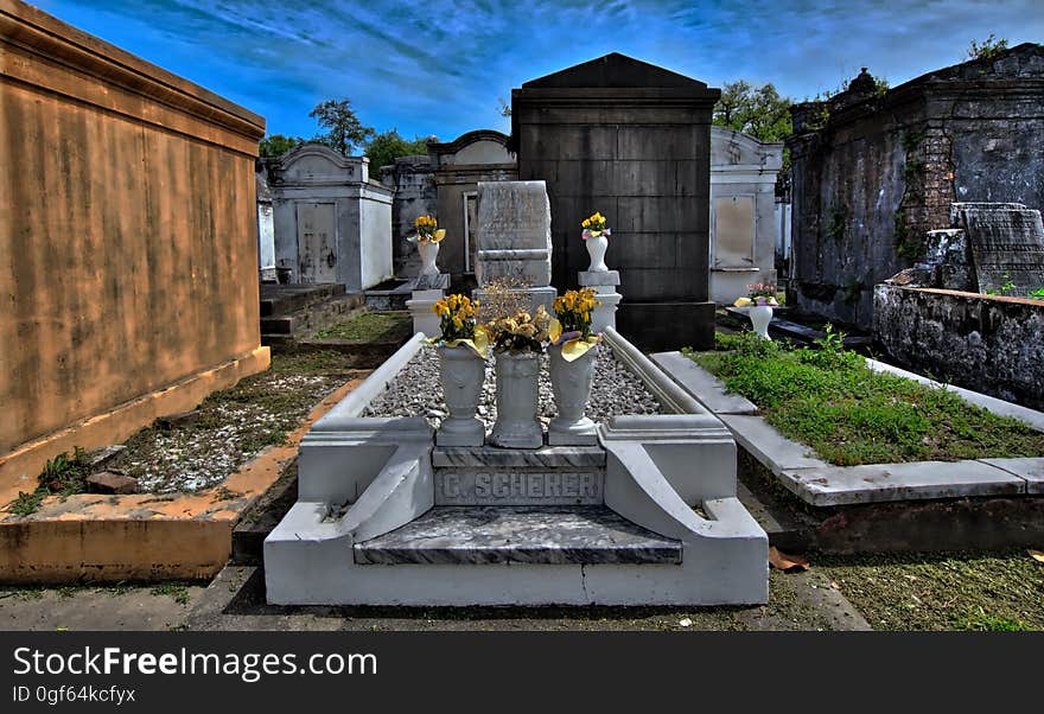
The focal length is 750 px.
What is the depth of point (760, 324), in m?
6.965
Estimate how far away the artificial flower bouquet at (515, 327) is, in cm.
345.7
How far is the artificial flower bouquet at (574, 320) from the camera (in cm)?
359.8
